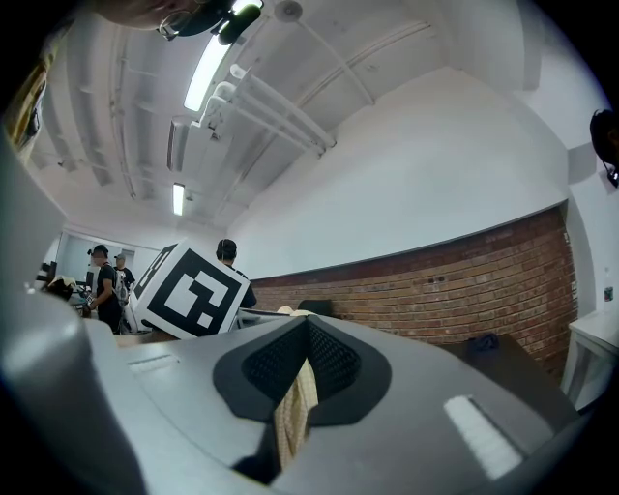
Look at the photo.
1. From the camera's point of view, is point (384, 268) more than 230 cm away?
no
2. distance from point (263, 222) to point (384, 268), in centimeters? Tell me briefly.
The vector from point (263, 222) to point (384, 268) has a length of 203.4 cm.
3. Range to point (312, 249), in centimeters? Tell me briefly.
The depth of point (312, 249) is 150.5 cm.
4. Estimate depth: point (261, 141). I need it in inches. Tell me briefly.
Seen from the camera, point (261, 141) lies at a depth of 71.3 in.
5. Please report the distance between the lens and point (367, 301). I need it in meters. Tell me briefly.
Point (367, 301) appears at a camera distance of 1.137 m.
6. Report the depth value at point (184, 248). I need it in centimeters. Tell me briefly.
Looking through the camera, point (184, 248) is about 8.8 cm away.
